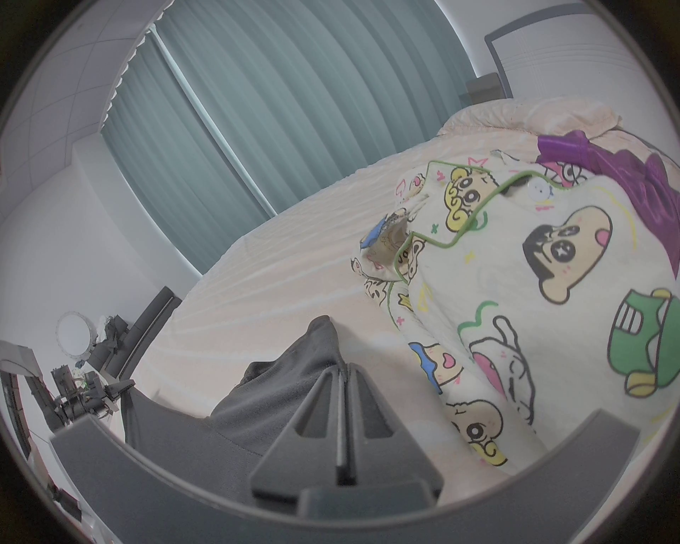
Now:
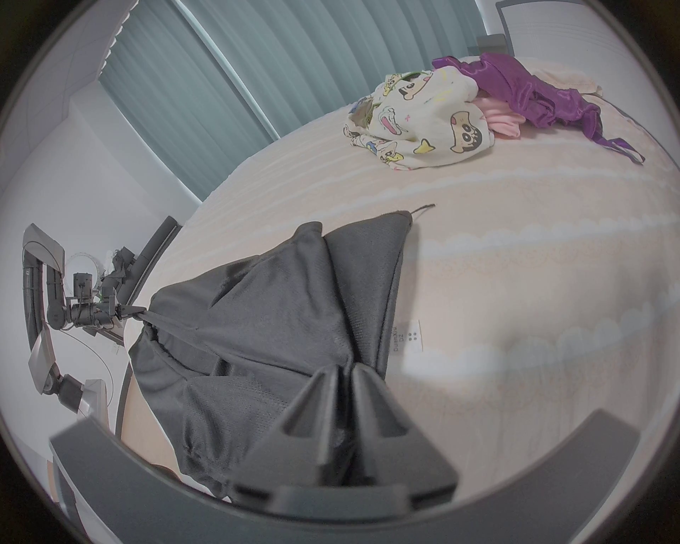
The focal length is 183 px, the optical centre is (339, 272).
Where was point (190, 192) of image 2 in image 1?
[189, 264]
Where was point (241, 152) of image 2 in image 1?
[238, 227]
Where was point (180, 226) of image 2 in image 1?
[177, 299]
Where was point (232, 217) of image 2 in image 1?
[202, 380]
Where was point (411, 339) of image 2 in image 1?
out of view
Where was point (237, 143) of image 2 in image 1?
[233, 218]
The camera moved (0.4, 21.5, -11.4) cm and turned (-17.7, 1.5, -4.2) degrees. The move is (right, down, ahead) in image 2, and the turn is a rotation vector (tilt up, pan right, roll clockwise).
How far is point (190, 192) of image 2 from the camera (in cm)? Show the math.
Match in image 1: (189, 264)
Lens distortion: too large to triangulate
Depth by eye: about 188.0 cm
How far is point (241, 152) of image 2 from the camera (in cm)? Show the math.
Match in image 1: (238, 227)
Lens distortion: too large to triangulate
Depth by eye: about 149.7 cm
